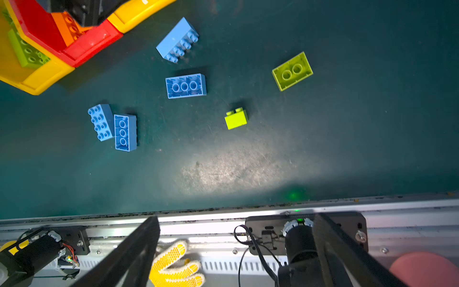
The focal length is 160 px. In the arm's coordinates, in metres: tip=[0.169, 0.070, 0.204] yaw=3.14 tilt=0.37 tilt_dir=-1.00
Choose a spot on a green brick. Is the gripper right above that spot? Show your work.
Green brick: at (294, 71)
Where the gripper would land: (251, 145)
Error right in the picture ≈ 0.063 m
Error up in the picture ≈ 0.110 m
Picture right, in the arm's axes = (cos(yaw), sin(yaw)) = (cos(3.14), sin(3.14)) = (-1.000, 0.002)
Picture up, in the arm's axes = (-sin(yaw), cos(yaw)) = (-0.002, -1.000)
Move = error right × picture right + error up × picture up = 0.063 × (-1.000, 0.002) + 0.110 × (-0.002, -1.000) = (-0.063, -0.110) m
Target = tip + move = (0.169, 0.070) + (-0.063, -0.110) = (0.106, -0.040) m
Length of the move = √((-0.063)² + (-0.110)²) = 0.127 m
Lined up (within 0.02 m)? 0.127 ≥ 0.02, so no
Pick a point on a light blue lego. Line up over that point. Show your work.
Light blue lego: at (182, 35)
Where the gripper would land: (251, 145)
Error right in the picture ≈ -0.104 m
Error up in the picture ≈ 0.164 m
Picture right, in the arm's axes = (cos(yaw), sin(yaw)) = (cos(3.14), sin(3.14)) = (-1.000, 0.002)
Picture up, in the arm's axes = (-sin(yaw), cos(yaw)) = (-0.002, -1.000)
Move = error right × picture right + error up × picture up = -0.104 × (-1.000, 0.002) + 0.164 × (-0.002, -1.000) = (0.104, -0.164) m
Target = tip + move = (0.169, 0.070) + (0.104, -0.164) = (0.273, -0.094) m
Length of the move = √(0.104² + (-0.164)²) = 0.194 m
Lined up to begin with (within 0.02 m)? 0.194 ≥ 0.02, so no
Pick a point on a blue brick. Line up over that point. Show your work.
Blue brick: at (101, 114)
Where the gripper would land: (251, 145)
Error right in the picture ≈ -0.288 m
Error up in the picture ≈ 0.051 m
Picture right, in the arm's axes = (cos(yaw), sin(yaw)) = (cos(3.14), sin(3.14)) = (-1.000, 0.002)
Picture up, in the arm's axes = (-sin(yaw), cos(yaw)) = (-0.002, -1.000)
Move = error right × picture right + error up × picture up = -0.288 × (-1.000, 0.002) + 0.051 × (-0.002, -1.000) = (0.288, -0.052) m
Target = tip + move = (0.169, 0.070) + (0.288, -0.052) = (0.457, 0.018) m
Length of the move = √(0.288² + (-0.052)²) = 0.293 m
Lined up to begin with (within 0.02 m)? 0.293 ≥ 0.02, so no
